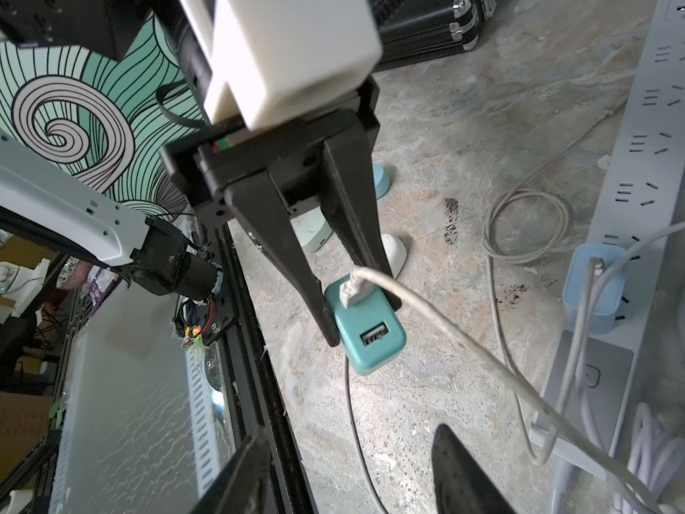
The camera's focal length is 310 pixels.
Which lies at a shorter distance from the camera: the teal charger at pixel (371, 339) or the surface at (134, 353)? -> The teal charger at pixel (371, 339).
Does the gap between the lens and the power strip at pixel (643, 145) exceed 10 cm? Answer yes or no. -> Yes.
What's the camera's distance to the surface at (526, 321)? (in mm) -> Approximately 267 mm.
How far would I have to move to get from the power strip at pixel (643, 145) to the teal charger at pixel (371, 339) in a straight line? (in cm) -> Approximately 27.4 cm.
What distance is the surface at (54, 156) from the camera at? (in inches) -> Approximately 24.6 in.
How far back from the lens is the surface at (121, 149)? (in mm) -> Approximately 651 mm.
